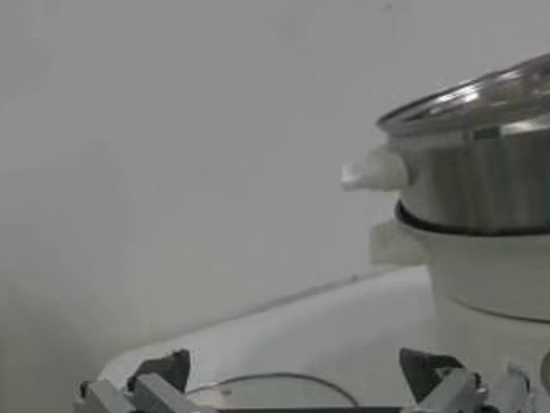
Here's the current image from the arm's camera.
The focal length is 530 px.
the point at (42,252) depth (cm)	72.9
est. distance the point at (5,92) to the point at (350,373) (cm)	56.1
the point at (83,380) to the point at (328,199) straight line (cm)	44.9
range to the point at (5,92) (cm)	69.0
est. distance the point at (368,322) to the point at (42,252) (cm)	45.9
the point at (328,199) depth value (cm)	70.3
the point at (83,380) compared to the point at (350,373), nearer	point at (350,373)
